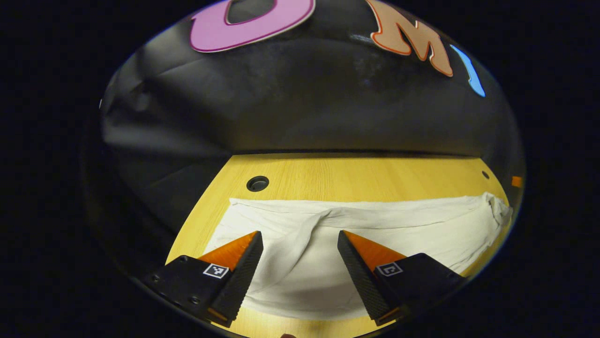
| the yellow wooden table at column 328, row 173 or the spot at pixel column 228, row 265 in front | the spot at pixel column 228, row 265 |
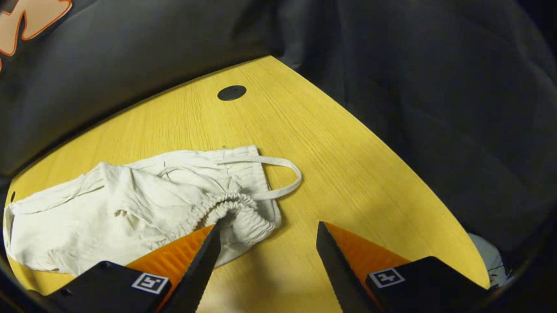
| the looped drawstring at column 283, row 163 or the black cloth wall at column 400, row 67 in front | the looped drawstring |
